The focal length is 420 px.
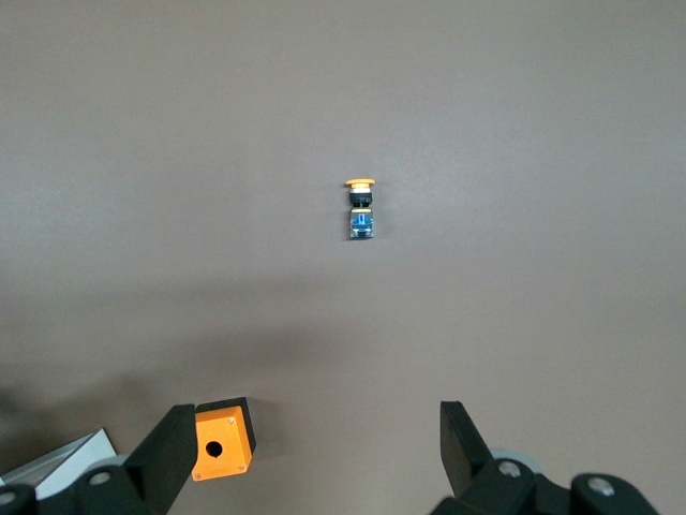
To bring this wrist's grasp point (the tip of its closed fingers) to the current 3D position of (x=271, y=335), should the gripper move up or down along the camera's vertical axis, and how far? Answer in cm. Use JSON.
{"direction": "down", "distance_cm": 4.7}

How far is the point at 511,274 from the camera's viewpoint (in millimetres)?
578

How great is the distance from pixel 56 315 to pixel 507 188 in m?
0.656

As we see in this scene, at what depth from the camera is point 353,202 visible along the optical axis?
546mm

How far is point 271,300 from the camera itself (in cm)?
58.1

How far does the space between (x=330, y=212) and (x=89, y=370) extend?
1.353 feet

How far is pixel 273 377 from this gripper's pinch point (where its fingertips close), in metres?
0.450

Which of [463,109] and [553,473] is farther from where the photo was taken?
[553,473]

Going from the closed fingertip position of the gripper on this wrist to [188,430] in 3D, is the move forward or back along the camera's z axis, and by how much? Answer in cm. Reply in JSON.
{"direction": "back", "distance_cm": 2.0}

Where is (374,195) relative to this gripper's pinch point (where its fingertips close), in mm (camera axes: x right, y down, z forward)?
(50, -146, 405)

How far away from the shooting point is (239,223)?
572mm

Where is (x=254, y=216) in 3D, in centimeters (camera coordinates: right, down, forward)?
(-12.5, -5.9, 57.1)

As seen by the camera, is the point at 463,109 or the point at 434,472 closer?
the point at 463,109

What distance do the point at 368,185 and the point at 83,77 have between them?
412 mm

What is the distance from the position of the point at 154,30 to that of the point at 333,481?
676mm

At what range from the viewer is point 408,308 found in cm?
58.2

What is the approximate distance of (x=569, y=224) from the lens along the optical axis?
572 mm

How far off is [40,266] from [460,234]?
1.930 ft

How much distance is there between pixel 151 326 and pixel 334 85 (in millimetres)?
420

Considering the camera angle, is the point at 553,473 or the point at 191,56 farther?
the point at 553,473

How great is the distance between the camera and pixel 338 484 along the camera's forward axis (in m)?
0.605

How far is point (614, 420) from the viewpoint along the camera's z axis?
23.47 inches

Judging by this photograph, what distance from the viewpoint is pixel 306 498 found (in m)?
0.607

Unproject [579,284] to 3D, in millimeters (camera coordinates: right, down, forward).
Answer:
(328, 36, 579)

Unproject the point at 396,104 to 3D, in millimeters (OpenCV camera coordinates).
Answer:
(68, -208, 557)
